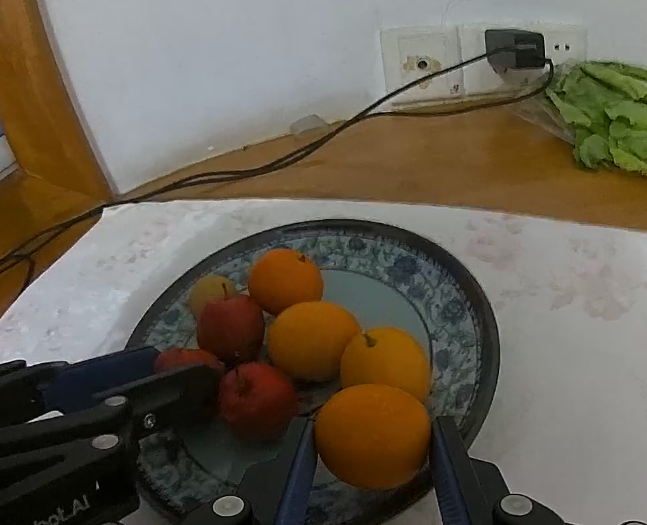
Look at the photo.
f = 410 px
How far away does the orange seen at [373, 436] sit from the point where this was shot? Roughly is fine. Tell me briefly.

Roughly 4 inches from the viewpoint.

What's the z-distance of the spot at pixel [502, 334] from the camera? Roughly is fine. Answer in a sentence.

I'd say 7 inches.

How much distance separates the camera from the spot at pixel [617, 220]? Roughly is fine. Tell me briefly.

9 inches, roughly.

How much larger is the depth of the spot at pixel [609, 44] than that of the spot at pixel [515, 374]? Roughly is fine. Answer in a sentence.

It's 9 inches deeper.

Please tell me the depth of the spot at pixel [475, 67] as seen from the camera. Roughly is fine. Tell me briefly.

16 inches, roughly.

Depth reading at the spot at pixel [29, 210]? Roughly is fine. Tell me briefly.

Depth: 16 inches.

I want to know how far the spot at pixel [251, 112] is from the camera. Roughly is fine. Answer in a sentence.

Its depth is about 17 inches.

